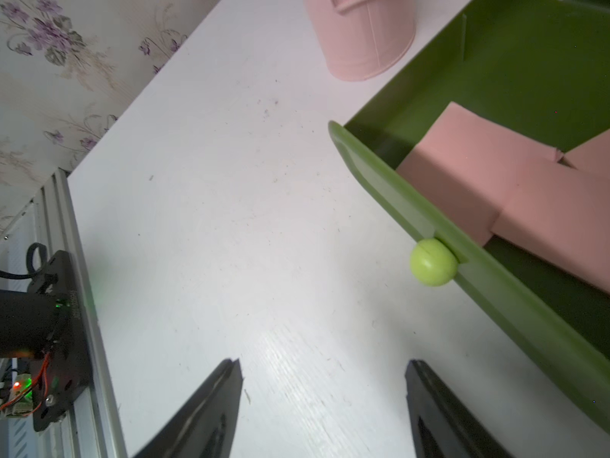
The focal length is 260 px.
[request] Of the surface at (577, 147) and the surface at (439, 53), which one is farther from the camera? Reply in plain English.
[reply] That's the surface at (439, 53).
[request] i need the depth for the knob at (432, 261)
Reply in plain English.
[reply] Depth: 125 mm.
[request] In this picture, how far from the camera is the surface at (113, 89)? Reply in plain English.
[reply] Looks like 475 mm.
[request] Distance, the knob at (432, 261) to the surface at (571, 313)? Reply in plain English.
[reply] Just about 79 mm.
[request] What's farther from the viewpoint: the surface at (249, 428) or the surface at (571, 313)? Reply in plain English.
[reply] The surface at (249, 428) sits farther back.
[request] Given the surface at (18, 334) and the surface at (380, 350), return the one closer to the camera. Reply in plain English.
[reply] That would be the surface at (380, 350).
